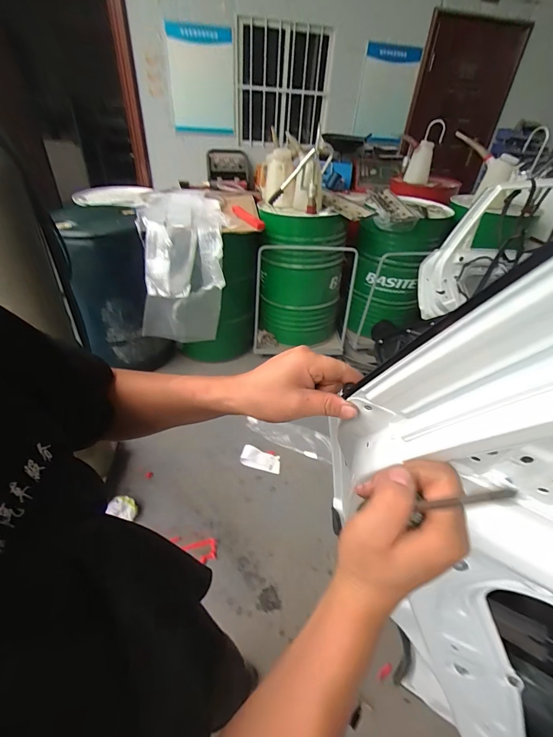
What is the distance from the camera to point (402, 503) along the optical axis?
0.685 ft

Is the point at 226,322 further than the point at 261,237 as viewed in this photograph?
Yes

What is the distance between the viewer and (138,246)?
1690 mm

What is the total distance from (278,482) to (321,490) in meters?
0.20

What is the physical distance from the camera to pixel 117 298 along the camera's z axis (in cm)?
185.5

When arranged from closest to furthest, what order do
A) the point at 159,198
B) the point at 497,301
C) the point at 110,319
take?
the point at 497,301 < the point at 110,319 < the point at 159,198

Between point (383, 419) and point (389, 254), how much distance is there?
6.588 feet

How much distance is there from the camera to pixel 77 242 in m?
1.61

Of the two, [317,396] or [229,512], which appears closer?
[317,396]

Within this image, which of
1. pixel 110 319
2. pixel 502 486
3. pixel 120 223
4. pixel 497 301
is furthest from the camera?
pixel 110 319

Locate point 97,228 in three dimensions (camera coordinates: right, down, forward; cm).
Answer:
(-87.3, -68.5, 164.9)

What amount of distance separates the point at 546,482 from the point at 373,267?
2.11m

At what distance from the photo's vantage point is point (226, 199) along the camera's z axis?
2276 mm

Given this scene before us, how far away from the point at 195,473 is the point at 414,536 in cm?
153.8

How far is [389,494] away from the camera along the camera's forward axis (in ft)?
0.70

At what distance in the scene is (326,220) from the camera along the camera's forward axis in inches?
74.85

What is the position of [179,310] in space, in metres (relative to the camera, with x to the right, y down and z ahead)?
(-0.549, -0.331, 1.923)

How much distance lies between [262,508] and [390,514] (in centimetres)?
140.9

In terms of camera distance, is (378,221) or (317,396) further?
(378,221)

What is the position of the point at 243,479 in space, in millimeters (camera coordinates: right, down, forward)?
(-159, 531, 1617)

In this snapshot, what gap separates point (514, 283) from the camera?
0.504ft

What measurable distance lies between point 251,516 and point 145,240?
1.42m

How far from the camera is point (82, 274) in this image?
1720mm
